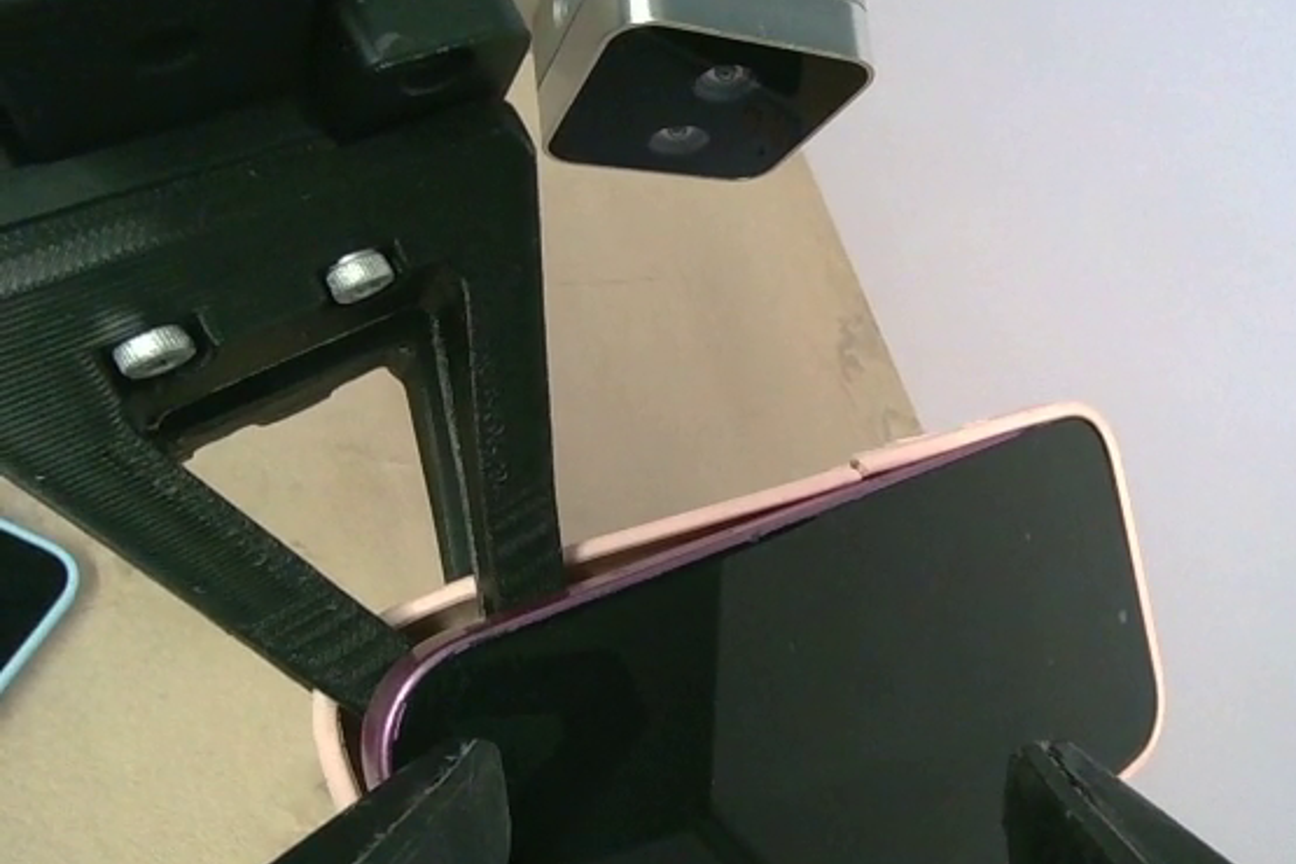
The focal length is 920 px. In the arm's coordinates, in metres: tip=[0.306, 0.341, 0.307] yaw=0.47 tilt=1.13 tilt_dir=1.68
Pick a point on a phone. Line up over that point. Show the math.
Phone: pixel (755, 729)
Going straight down, the gripper lands at: (634, 826)
Error right in the picture ≈ 0.016 m
Error up in the picture ≈ 0.014 m
Picture right, in the arm's axes = (cos(yaw), sin(yaw)) = (cos(0.47), sin(0.47)) = (0.892, 0.453)
Picture up, in the arm's axes = (-sin(yaw), cos(yaw)) = (-0.453, 0.892)
Move = error right × picture right + error up × picture up = 0.016 × (0.892, 0.453) + 0.014 × (-0.453, 0.892) = (0.008, 0.020) m
Goal = tip + move = (0.306, 0.341) + (0.008, 0.020) = (0.314, 0.361) m
Length of the move = √(0.008² + 0.020²) = 0.022 m
Lined up before the move (within 0.02 m)? 0.022 ≥ 0.02, so no
